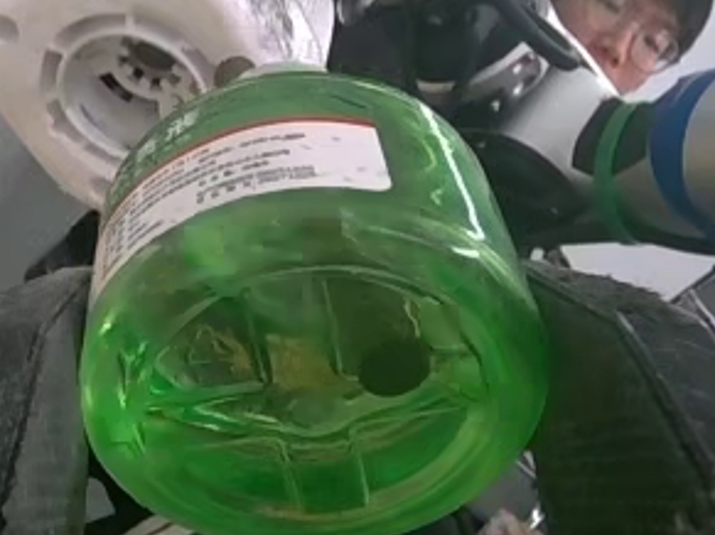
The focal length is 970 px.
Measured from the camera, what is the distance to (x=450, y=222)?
86 mm

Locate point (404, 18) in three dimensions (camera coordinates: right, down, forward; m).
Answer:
(0.015, -0.086, 0.332)

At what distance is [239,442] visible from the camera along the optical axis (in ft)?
0.312

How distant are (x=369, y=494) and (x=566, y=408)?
2.3 centimetres

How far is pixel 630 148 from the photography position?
1.132 feet

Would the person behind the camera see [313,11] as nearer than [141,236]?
No

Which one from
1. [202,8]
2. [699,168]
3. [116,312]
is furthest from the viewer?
[699,168]

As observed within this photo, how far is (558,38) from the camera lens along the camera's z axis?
1.150 feet

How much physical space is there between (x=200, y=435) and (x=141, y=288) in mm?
18

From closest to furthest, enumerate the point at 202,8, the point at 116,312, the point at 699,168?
the point at 116,312 < the point at 202,8 < the point at 699,168

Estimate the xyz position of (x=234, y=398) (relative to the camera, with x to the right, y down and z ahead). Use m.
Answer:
(-0.012, 0.012, 0.093)

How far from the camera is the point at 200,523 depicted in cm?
9.7

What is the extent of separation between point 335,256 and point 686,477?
3.2 centimetres

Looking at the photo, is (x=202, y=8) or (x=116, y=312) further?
(x=202, y=8)

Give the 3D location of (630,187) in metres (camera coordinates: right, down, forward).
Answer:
(0.092, -0.028, 0.346)

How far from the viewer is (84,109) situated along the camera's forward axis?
161 mm

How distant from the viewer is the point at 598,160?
35.2 centimetres

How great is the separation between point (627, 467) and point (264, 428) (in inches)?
1.38

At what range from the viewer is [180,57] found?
6.12 inches

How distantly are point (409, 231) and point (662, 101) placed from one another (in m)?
0.285

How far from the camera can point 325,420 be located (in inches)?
3.75

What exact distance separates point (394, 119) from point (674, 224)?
266mm

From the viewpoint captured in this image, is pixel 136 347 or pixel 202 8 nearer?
pixel 136 347
